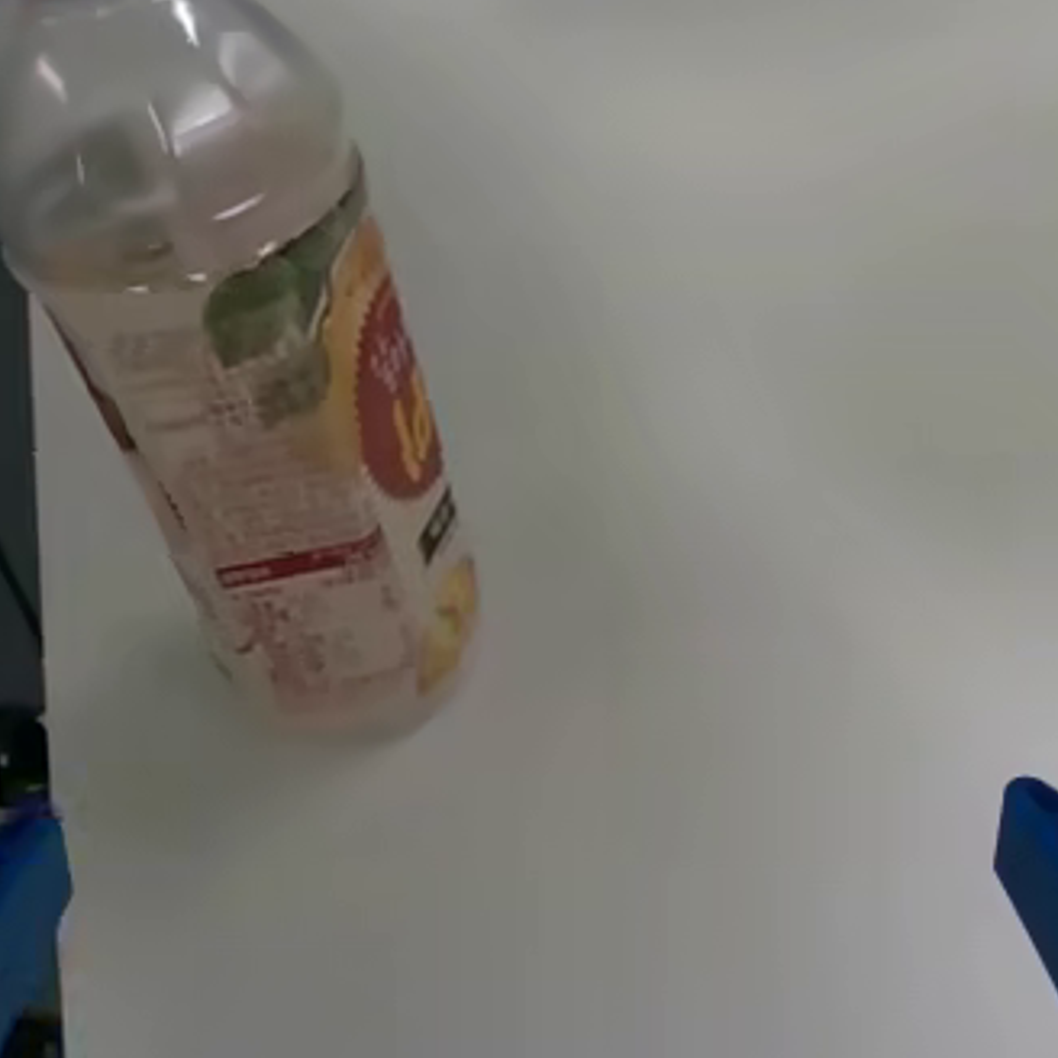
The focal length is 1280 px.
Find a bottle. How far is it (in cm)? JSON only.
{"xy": [195, 211], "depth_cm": 20.8}
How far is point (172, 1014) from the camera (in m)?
0.263
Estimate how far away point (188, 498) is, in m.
0.251
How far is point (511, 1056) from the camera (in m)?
0.250
